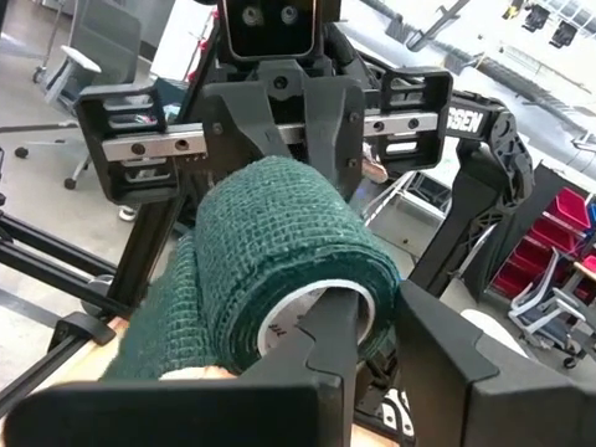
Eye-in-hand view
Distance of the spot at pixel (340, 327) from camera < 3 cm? Nope
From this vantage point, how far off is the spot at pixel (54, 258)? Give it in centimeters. 60.3 cm
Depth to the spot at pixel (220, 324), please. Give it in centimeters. 9.7 cm
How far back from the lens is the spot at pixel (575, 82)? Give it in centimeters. 386.8 cm
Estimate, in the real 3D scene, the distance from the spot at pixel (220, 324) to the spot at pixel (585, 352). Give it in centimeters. 401.9 cm
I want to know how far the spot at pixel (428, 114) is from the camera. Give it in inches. 8.4 in
